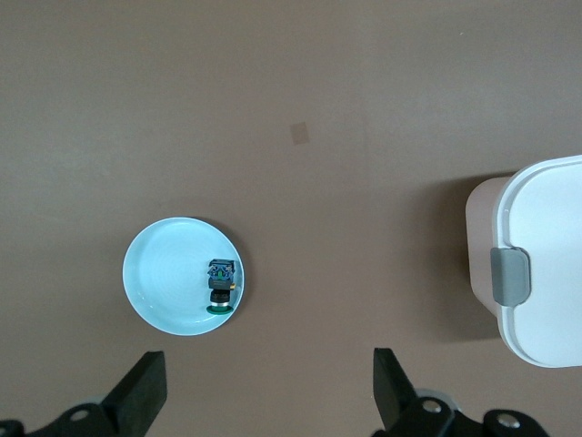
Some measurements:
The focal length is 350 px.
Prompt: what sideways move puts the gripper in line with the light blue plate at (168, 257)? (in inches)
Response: 7 in left

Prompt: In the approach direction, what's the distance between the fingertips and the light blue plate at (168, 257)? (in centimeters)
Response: about 38 cm

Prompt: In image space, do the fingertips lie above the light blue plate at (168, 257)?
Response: no

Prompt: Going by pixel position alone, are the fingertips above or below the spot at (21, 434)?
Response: above

